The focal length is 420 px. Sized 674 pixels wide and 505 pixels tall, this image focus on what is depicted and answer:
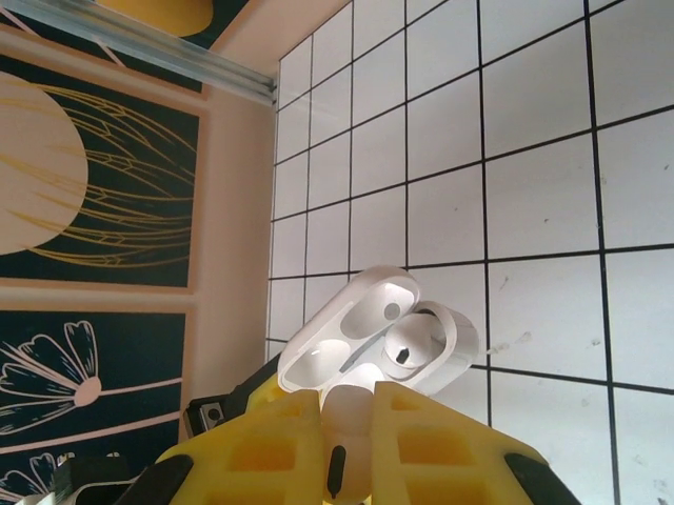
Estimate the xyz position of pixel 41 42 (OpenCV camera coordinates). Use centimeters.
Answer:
(-43.0, -31.2, 60.0)

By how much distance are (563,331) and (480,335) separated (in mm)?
77

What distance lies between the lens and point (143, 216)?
0.67 m

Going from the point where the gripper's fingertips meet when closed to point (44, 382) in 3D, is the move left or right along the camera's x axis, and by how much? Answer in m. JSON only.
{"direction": "left", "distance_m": 0.402}

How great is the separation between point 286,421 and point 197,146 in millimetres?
740

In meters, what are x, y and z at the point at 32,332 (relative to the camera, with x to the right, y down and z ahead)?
(-0.415, 0.104, 0.561)

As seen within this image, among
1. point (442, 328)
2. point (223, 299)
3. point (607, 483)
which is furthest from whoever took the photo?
point (223, 299)

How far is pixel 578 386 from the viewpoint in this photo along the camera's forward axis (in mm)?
325

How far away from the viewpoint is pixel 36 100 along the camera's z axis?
59.2cm

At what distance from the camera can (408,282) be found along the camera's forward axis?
130mm

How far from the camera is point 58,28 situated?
24.23 inches

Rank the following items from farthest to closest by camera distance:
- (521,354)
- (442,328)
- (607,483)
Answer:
(521,354) > (607,483) > (442,328)

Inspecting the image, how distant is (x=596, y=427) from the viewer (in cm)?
31.2

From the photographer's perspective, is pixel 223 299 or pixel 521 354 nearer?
pixel 521 354

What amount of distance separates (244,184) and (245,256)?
136 mm

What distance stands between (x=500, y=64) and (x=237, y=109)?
1.748ft

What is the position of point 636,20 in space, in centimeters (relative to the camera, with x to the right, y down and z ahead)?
(23.1, -18.3, 31.8)

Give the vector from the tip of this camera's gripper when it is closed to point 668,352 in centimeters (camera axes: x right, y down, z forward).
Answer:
(22.6, 3.2, 19.1)

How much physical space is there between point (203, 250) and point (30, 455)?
36.9 centimetres

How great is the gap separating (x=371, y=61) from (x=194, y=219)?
388 millimetres

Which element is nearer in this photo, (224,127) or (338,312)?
(338,312)

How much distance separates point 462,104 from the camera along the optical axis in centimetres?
43.6

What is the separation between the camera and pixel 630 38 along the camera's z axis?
1.051ft

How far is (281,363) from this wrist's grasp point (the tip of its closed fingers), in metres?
0.05

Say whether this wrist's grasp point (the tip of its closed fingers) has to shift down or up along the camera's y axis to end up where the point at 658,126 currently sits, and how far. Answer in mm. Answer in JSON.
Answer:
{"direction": "up", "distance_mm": 129}

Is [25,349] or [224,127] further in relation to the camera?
[224,127]

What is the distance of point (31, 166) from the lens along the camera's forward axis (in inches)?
22.86
